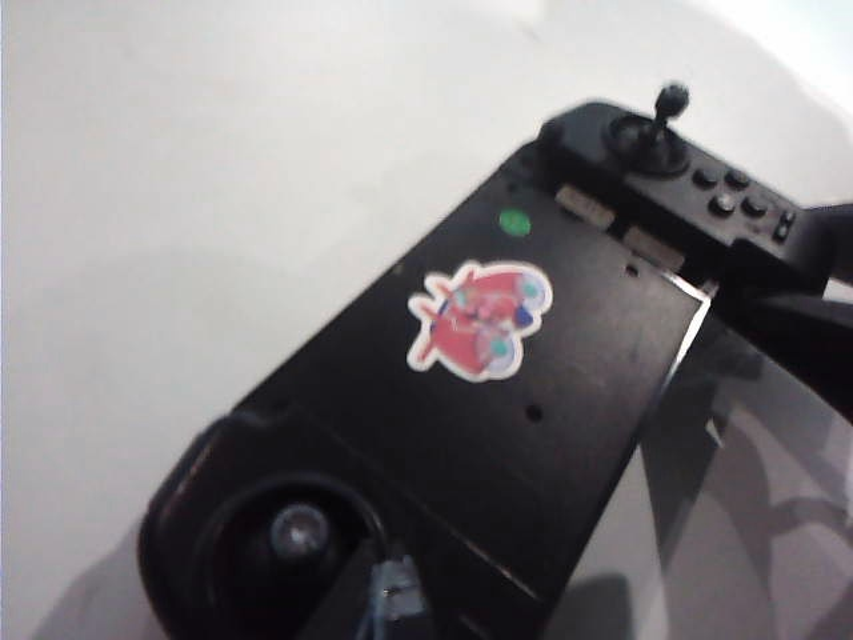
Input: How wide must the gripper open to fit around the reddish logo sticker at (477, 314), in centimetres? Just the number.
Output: 3.5
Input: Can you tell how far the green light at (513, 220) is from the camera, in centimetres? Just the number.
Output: 19.2
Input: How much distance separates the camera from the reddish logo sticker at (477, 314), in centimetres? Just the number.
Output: 16.8
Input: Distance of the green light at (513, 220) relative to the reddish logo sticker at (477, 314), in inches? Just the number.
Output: 1.6
